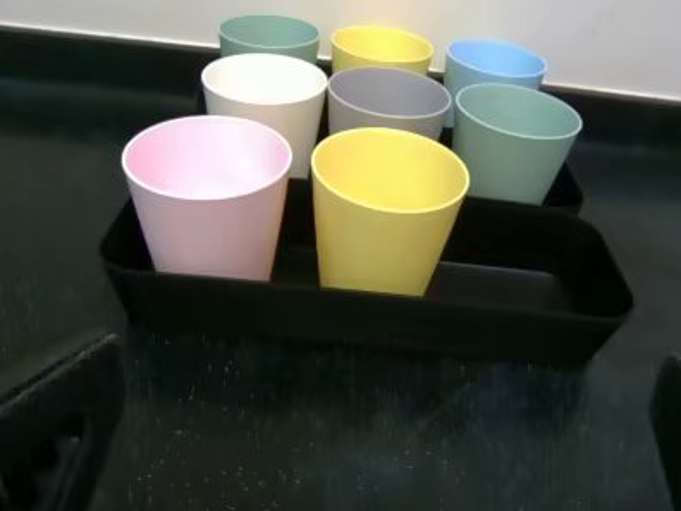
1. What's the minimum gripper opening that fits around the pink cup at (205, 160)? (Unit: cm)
6.7 cm.
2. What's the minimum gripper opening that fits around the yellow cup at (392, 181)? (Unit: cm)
6.5 cm.
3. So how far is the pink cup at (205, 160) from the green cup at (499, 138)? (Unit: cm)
16.9 cm.
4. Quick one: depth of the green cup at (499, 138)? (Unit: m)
0.330 m.
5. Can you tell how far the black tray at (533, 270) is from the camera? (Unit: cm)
35.1 cm.
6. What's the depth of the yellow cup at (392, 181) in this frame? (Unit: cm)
30.4 cm.
